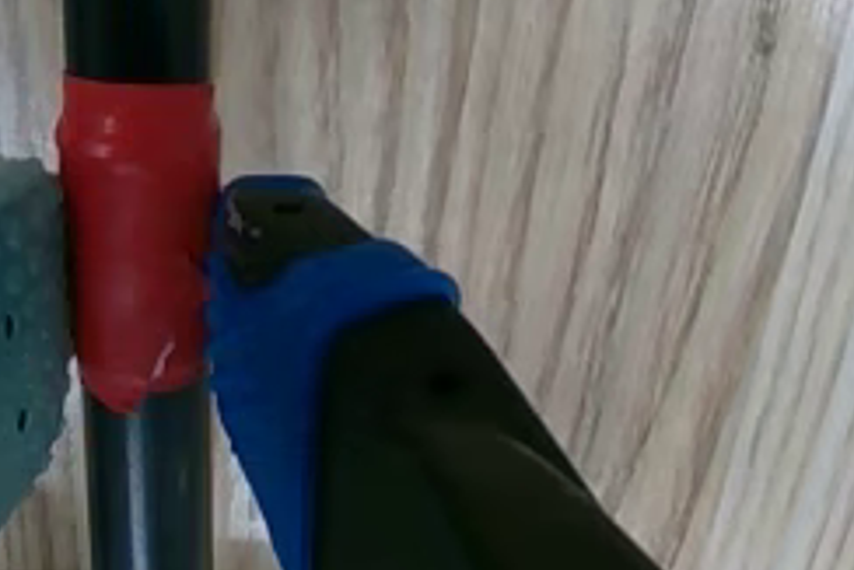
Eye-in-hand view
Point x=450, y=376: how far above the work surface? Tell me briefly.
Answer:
It's 4.7 cm up.
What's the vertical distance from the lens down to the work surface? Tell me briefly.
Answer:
The camera is at 11.5 cm.
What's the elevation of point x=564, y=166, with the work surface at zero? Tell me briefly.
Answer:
It's 0.0 cm up.
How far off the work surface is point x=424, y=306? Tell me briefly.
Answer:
It's 4.0 cm up.
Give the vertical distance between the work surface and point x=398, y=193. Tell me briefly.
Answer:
It's 0.0 cm up.
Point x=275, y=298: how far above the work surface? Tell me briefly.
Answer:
Its height is 3.8 cm.
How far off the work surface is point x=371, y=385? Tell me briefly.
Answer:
It's 4.8 cm up.
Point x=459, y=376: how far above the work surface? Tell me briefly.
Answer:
It's 4.7 cm up.
